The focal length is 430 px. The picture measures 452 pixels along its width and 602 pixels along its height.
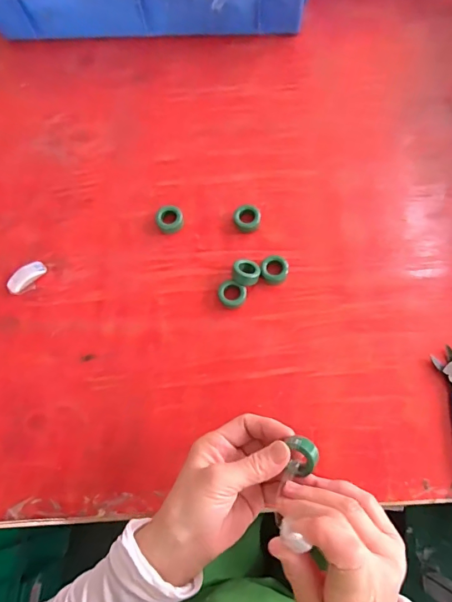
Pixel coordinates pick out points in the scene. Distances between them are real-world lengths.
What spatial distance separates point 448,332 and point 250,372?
8.57 inches

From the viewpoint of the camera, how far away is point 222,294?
1.569ft

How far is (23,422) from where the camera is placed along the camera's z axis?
452 millimetres

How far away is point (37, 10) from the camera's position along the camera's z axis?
2.001 feet

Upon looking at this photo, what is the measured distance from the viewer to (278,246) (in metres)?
0.508

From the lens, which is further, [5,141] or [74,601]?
[5,141]

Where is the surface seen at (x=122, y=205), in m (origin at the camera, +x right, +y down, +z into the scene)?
(-0.121, -0.111, 0.551)

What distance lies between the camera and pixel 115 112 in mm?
598

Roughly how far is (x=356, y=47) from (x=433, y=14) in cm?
13.4

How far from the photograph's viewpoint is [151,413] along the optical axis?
1.463 ft

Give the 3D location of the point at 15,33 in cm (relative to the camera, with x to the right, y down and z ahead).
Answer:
(-26.7, -33.9, 62.8)

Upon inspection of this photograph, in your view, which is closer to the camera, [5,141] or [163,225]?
[163,225]

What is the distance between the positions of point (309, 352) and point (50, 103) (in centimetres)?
46.1

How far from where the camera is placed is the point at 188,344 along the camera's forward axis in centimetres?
47.2

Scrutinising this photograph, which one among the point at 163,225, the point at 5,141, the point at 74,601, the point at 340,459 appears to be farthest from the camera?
the point at 5,141

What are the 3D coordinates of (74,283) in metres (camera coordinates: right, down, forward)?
(-0.169, -0.015, 0.512)

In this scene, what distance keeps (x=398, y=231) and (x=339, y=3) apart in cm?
37.1

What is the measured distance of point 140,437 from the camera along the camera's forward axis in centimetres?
44.0

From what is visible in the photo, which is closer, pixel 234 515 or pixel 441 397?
pixel 234 515

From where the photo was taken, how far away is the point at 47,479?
1.422 ft

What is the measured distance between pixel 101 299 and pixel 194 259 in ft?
0.371

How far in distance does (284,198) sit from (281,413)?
0.257 meters

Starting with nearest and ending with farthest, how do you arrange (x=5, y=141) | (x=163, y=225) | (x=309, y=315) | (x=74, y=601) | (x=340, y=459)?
(x=74, y=601) < (x=340, y=459) < (x=309, y=315) < (x=163, y=225) < (x=5, y=141)
